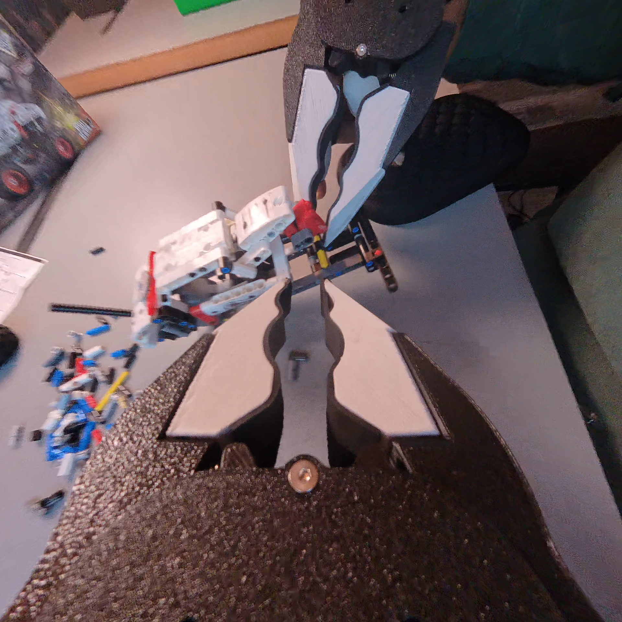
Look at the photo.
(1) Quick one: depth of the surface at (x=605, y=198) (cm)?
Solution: 16.8 centimetres
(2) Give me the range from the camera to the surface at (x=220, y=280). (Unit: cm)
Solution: 18.3 centimetres
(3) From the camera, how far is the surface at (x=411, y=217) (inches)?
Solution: 9.9 inches
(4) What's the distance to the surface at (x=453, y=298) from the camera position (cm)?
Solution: 22.0 centimetres
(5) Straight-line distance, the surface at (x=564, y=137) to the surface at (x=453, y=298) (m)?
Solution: 0.307 metres
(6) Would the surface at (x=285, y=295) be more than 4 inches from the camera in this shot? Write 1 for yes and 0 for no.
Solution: 1
